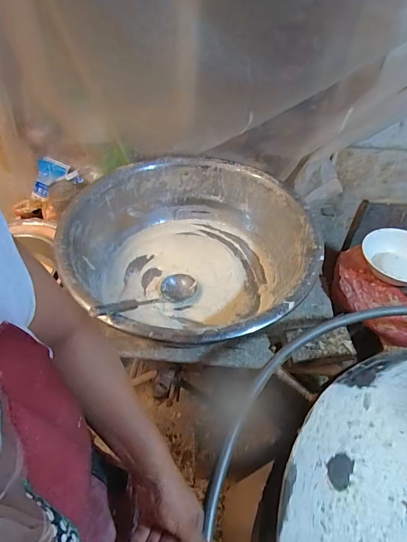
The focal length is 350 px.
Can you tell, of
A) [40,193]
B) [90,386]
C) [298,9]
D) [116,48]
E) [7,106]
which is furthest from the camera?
[40,193]

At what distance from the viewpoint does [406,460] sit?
477 millimetres

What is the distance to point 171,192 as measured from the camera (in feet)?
3.47

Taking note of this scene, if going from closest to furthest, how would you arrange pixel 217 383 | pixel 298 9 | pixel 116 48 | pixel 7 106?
pixel 298 9 → pixel 116 48 → pixel 7 106 → pixel 217 383

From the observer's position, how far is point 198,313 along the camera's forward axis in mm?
864

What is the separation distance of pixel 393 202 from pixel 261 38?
62.1cm

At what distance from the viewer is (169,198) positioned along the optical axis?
3.497 ft

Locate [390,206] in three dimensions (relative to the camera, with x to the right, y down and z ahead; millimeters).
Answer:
(568, -194, 1069)

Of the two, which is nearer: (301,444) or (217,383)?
(301,444)

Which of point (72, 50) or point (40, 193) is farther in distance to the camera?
point (40, 193)

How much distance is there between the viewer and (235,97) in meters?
0.84

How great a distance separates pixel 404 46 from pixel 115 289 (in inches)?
33.79

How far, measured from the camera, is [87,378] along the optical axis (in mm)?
407

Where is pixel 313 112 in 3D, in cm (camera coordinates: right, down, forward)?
(30.5, -43.9, 97.3)

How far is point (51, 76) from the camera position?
909mm

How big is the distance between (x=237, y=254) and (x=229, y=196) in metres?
0.18

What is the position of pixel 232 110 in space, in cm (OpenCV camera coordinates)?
(7.1, -39.7, 87.4)

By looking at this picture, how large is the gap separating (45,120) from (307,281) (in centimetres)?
86.9

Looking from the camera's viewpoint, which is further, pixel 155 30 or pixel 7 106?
pixel 7 106

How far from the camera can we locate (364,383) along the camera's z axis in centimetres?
55.1

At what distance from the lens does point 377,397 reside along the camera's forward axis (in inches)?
21.06

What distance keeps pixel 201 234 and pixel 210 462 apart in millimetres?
697

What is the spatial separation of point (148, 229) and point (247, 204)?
0.31 m
